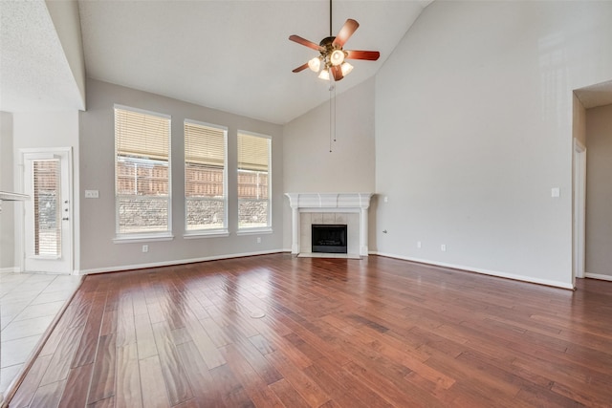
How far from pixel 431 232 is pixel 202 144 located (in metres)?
4.82

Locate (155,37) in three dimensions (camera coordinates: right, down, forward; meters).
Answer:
(-2.12, -2.34, 3.62)

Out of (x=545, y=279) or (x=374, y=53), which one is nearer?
(x=374, y=53)

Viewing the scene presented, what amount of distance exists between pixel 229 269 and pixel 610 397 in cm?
437

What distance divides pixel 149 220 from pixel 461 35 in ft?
20.8

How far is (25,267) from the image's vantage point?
13.8 feet

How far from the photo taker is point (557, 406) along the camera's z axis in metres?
1.44

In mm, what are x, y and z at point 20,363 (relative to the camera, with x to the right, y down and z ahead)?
(-2050, 1147, 1847)

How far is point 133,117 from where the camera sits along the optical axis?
4.53 meters

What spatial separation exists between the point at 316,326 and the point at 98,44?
4.64 meters

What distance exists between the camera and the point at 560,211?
3457 millimetres

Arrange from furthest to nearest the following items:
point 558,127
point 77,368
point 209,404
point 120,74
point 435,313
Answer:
point 120,74
point 558,127
point 435,313
point 77,368
point 209,404

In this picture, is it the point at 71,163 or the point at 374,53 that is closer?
the point at 374,53

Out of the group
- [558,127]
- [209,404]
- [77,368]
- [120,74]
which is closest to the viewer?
[209,404]

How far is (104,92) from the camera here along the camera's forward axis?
4227 mm

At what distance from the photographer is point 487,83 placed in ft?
13.4

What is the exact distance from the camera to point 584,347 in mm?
2037

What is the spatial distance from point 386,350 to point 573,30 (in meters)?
4.62

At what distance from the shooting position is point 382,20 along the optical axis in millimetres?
4598

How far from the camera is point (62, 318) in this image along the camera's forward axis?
2572 mm

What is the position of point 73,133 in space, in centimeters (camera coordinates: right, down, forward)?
(-371, -113, 409)

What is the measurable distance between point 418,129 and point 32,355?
5830mm

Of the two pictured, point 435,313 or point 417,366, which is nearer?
point 417,366
